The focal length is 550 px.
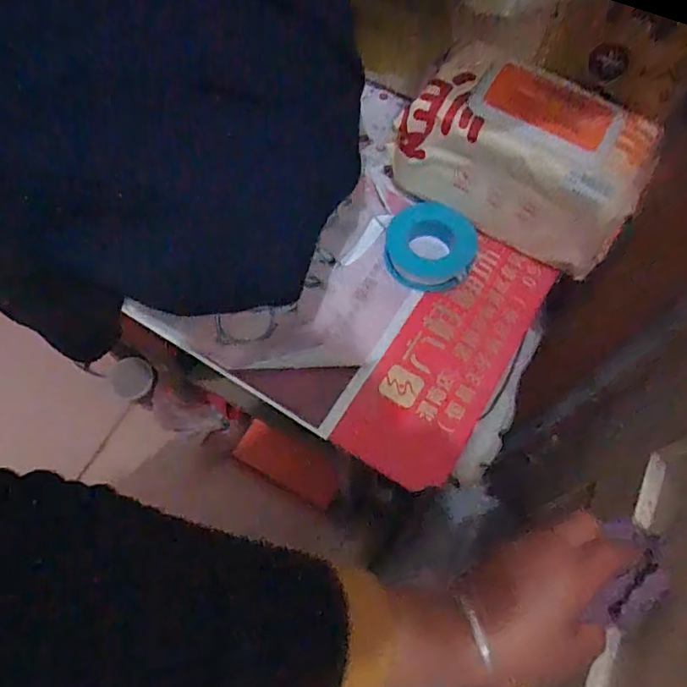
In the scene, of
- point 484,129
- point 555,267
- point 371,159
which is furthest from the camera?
point 371,159

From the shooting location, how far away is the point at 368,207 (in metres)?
0.427

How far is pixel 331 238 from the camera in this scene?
41.6 centimetres

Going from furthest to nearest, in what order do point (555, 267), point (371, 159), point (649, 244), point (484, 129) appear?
point (649, 244)
point (371, 159)
point (555, 267)
point (484, 129)

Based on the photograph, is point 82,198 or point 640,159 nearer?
point 82,198

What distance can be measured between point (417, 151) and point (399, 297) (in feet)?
0.338

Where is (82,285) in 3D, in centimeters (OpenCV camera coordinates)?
(-18.6, -4.1, 38.9)

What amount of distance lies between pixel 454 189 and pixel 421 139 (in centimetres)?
4.2

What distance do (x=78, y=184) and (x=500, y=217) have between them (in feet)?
0.902

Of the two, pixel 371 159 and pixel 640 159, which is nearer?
pixel 640 159

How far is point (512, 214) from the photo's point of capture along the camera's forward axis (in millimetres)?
391

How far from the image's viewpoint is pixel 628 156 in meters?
0.350

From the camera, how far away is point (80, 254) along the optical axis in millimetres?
356

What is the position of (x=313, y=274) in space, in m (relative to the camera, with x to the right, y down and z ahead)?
(-0.022, -0.051, 0.402)

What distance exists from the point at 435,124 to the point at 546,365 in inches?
12.40

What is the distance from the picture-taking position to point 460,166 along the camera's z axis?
14.76 inches

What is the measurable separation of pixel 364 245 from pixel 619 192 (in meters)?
0.174

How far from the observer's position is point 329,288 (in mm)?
401

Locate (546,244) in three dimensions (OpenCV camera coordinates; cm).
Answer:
(14.7, -7.2, 39.4)

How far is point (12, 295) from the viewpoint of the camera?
17.66 inches

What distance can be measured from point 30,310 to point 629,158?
46.4 cm

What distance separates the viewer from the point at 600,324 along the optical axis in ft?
1.818

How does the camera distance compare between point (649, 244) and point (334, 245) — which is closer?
point (334, 245)
